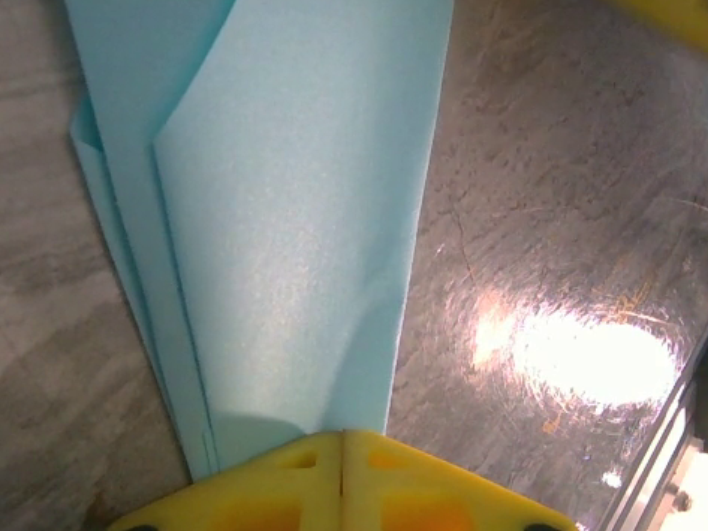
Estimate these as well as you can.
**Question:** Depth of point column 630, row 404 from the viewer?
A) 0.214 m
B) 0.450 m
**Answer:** A)

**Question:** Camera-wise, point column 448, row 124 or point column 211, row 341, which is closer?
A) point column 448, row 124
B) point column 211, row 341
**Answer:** B)

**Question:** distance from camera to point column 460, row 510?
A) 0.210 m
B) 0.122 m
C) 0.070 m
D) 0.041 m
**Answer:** C)

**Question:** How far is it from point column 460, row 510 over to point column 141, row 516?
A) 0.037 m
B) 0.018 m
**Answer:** A)

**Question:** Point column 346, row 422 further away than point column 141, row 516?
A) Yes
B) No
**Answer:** A)

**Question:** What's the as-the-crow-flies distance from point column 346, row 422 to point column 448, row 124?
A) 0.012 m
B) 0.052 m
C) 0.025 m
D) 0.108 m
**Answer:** B)

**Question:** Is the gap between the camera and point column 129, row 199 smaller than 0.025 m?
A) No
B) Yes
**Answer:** A)

